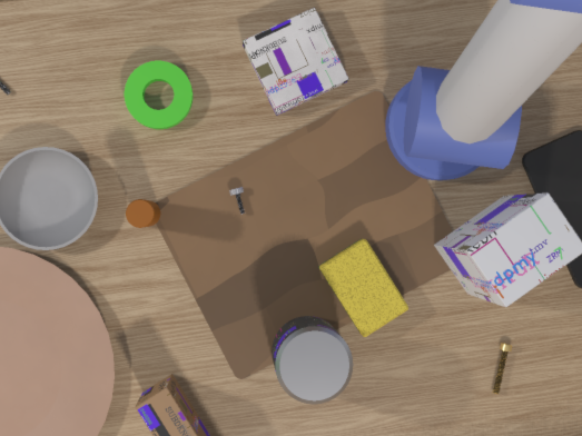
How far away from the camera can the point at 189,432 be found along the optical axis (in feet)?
3.396

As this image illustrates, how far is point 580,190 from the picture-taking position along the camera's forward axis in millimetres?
1135

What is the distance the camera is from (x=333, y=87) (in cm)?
110.8

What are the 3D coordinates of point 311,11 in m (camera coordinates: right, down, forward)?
(0.021, -0.212, 1.099)

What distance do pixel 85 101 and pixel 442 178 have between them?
378 millimetres

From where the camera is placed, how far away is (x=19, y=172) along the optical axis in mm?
1101

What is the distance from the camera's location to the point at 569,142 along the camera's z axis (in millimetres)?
1134

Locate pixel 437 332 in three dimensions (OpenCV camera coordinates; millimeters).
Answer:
(156, 121, 1137)

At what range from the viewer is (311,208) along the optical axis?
3.696 ft

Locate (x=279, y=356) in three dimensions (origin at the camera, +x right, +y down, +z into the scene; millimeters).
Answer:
(-10, 131, 1017)

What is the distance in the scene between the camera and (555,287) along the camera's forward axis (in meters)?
1.143

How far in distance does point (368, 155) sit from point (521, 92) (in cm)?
31.1

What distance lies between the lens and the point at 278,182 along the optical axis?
1.125 m

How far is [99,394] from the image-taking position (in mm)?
1103

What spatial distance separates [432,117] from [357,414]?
34.3 cm
